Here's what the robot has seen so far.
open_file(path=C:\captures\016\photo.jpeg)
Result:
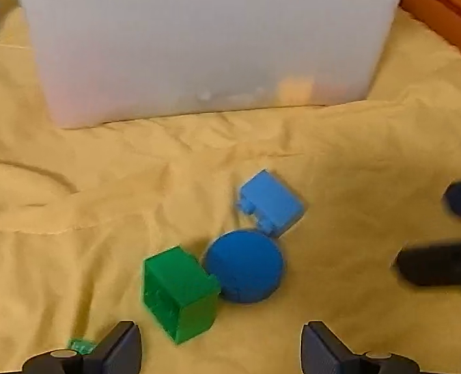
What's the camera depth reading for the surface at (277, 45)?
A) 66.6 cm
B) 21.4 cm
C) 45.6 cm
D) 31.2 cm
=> D)
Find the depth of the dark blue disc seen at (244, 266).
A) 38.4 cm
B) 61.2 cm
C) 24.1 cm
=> C)
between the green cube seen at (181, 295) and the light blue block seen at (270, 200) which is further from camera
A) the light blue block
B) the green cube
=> A)
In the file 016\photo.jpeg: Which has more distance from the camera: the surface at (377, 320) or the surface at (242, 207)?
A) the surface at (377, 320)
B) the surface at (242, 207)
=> B)
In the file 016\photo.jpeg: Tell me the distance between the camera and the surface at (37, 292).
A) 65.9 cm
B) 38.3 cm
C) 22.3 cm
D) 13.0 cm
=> C)
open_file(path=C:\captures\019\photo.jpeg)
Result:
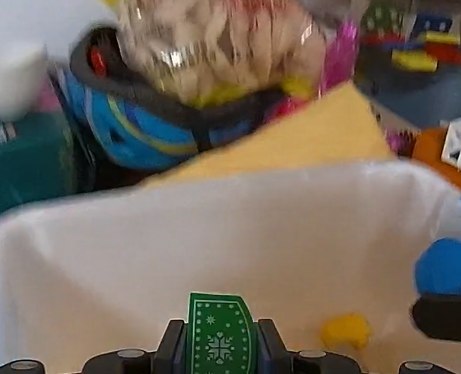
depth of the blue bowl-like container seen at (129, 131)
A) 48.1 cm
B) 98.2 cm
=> A)
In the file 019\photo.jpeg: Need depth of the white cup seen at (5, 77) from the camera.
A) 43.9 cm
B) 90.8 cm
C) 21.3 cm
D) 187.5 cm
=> A)
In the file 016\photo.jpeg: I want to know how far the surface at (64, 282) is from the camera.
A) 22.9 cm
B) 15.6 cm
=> A)
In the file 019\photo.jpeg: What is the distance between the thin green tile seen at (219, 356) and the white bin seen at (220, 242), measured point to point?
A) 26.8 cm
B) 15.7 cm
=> B)
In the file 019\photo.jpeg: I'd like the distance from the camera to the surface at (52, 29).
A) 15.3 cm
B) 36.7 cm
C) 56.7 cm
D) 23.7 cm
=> C)
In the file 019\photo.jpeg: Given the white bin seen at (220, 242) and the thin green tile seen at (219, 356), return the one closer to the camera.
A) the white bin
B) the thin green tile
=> B)
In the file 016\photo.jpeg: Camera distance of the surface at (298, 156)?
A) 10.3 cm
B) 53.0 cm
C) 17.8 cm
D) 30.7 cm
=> D)
